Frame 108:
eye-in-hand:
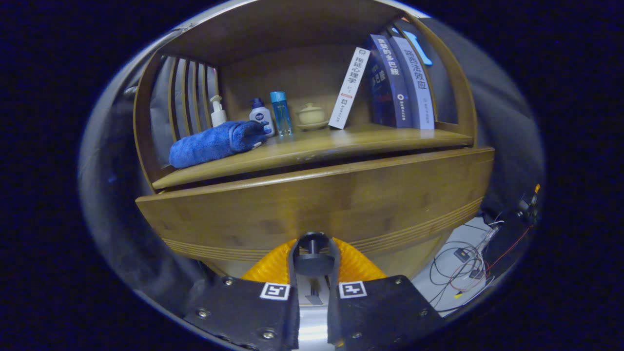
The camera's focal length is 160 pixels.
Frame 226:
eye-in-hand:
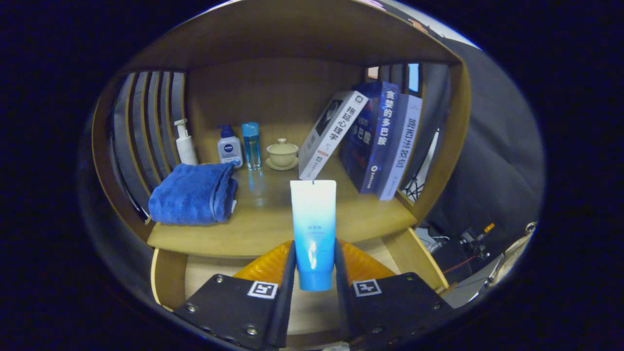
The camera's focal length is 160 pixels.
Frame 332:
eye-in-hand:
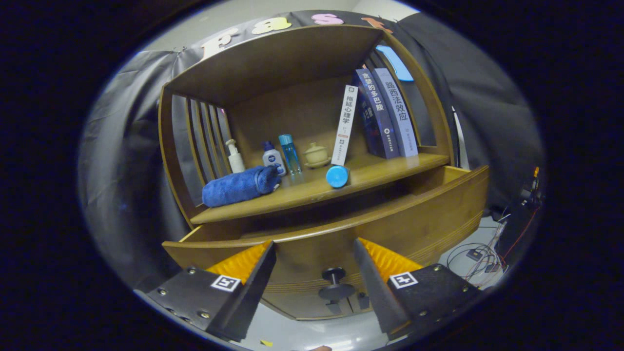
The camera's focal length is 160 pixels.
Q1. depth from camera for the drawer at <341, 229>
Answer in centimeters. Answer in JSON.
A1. {"value_cm": 14.3}

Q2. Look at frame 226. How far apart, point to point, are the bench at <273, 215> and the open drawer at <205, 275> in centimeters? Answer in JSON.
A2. {"value_cm": 24.0}

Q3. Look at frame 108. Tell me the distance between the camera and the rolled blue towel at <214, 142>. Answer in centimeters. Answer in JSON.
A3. {"value_cm": 20.5}

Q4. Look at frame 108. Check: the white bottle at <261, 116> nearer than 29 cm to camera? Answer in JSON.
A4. {"value": false}

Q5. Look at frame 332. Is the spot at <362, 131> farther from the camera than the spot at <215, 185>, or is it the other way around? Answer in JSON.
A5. {"value": "spot at <362, 131>"}

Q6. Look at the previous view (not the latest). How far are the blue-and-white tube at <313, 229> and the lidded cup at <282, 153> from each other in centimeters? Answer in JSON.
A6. {"value_cm": 28.4}

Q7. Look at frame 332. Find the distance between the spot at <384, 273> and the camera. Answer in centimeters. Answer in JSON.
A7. {"value_cm": 8.1}

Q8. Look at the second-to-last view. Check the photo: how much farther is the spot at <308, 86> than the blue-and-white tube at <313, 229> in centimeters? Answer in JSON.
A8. {"value_cm": 25.1}

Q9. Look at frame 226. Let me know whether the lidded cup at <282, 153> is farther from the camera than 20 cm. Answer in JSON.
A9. {"value": true}

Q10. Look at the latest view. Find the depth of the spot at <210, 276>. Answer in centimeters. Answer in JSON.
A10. {"value_cm": 6.1}

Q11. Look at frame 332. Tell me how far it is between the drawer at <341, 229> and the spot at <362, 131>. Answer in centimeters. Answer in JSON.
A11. {"value_cm": 47.5}

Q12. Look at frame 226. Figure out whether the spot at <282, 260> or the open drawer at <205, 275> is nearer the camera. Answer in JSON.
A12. {"value": "spot at <282, 260>"}

